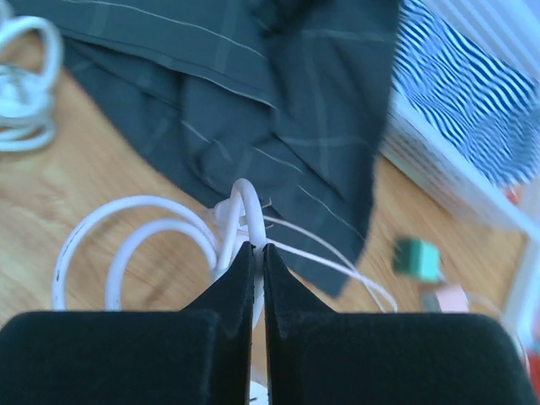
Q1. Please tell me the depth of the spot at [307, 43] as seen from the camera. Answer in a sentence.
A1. The depth of the spot at [307, 43] is 29.4 centimeters.

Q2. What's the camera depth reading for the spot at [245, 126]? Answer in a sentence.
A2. The distance from the camera to the spot at [245, 126] is 31.9 centimeters.

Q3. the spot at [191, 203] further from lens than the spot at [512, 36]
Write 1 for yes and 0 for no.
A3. 0

